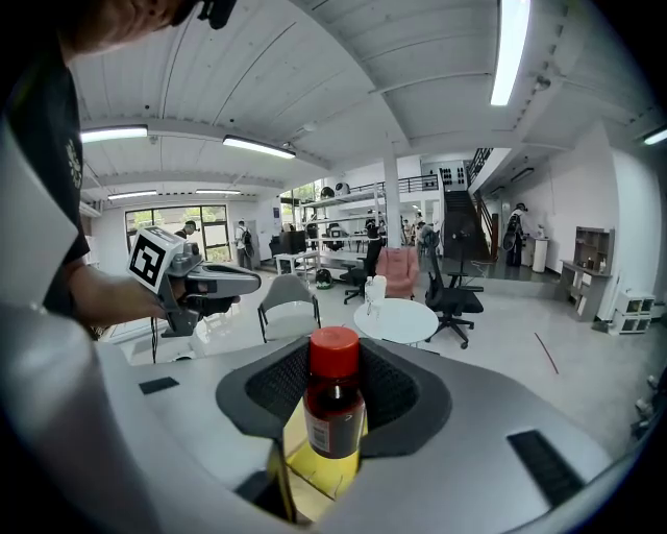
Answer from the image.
estimated 3D distance, pixel [392, 187] to pixel [257, 162]: 3.0 m.
pixel [374, 274] to pixel [330, 293] dist: 1.0 m.
pixel [392, 187]/pixel [297, 131] closer to camera: Pixel [297, 131].
range pixel [332, 318] to pixel [297, 131]: 3.0 m.
pixel [330, 293] distance to camera: 3.0 m.
